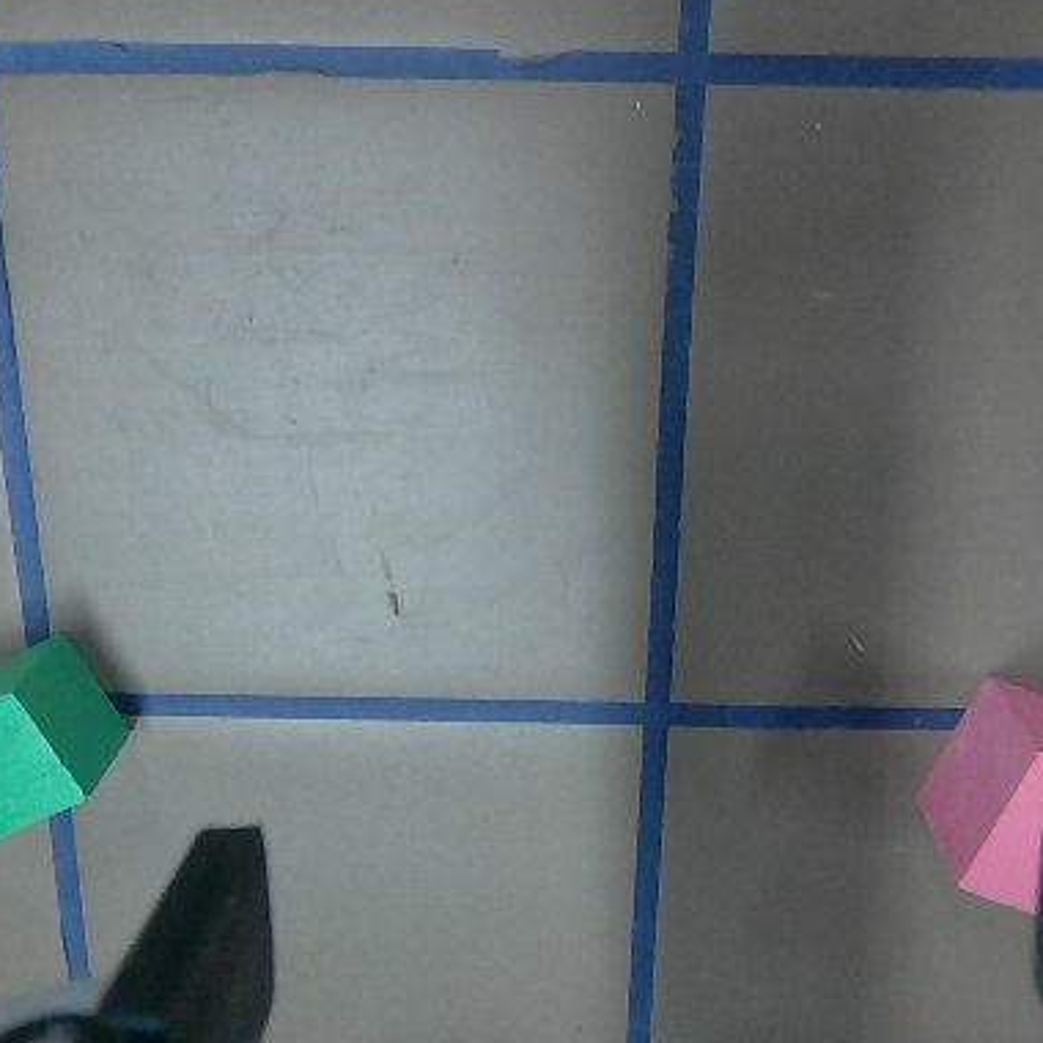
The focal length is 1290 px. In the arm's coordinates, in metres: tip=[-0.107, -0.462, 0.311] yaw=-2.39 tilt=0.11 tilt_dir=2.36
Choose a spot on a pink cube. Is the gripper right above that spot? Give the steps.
Pink cube: at (1027, 758)
Where the gripper would land: (607, 369)
Gap right in the image ~ 0.144 m
Gap up in the image ~ -0.129 m
Image right, in the arm's axes = (cos(yaw), sin(yaw)) = (cos(-2.39), sin(-2.39)) = (-0.731, -0.683)
Image up, in the arm's axes = (-sin(yaw), cos(yaw)) = (0.683, -0.731)
Move = gap right * image right + gap up * image up = 0.144 * (-0.731, -0.683) + (-0.129) * (0.683, -0.731) = (-0.193, -0.004) m
Target = tip + move = (-0.107, -0.462) + (-0.193, -0.004) = (-0.300, -0.466) m
Distance to move = sqrt((-0.193)**2 + (-0.004)**2) = 0.193 m
Lined up (within 0.02 m)? 0.193 >= 0.02, so no
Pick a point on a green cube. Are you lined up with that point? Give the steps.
Green cube: at (17, 745)
Where the gripper would land: (607, 369)
Gap right in the image ~ -0.208 m
Gap up in the image ~ -0.120 m
Image right, in the arm's axes = (cos(yaw), sin(yaw)) = (cos(-2.39), sin(-2.39)) = (-0.731, -0.683)
Image up, in the arm's axes = (-sin(yaw), cos(yaw)) = (0.683, -0.731)
Move = gap right * image right + gap up * image up = -0.208 * (-0.731, -0.683) + (-0.120) * (0.683, -0.731) = (0.070, 0.230) m
Target = tip + move = (-0.107, -0.462) + (0.070, 0.230) = (-0.037, -0.232) m
Distance to move = sqrt(0.070**2 + 0.230**2) = 0.240 m
Lined up (within 0.02 m)? 0.240 >= 0.02, so no
